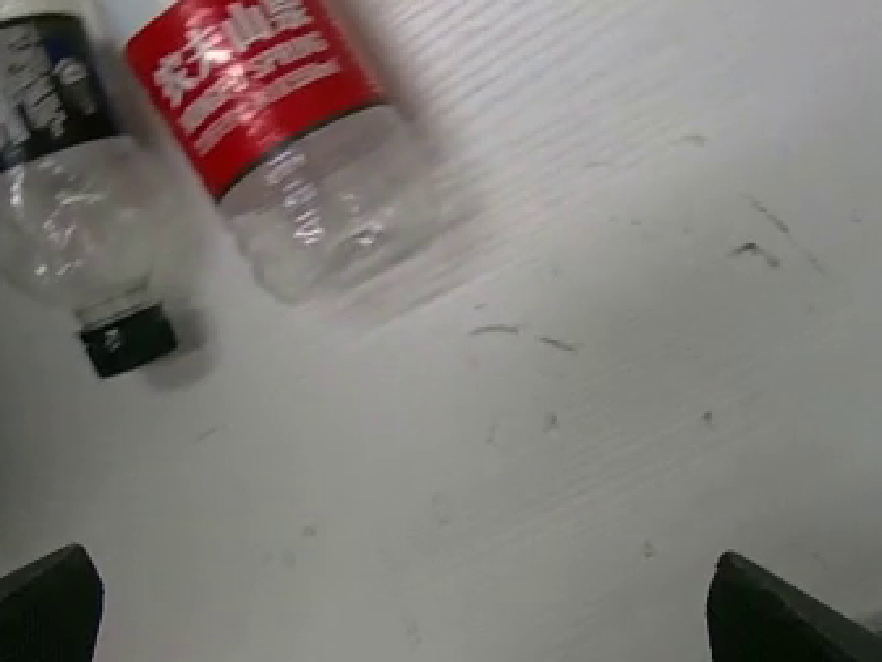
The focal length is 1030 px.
> Is the red-label bottle seen at (236, 43) positioned to the left or right of the gripper in this frame?
Left.
> Teleop check — nudging the hand 100 mm forward, would it still be short of the red-label bottle seen at (236, 43)? (yes/no)
Yes.
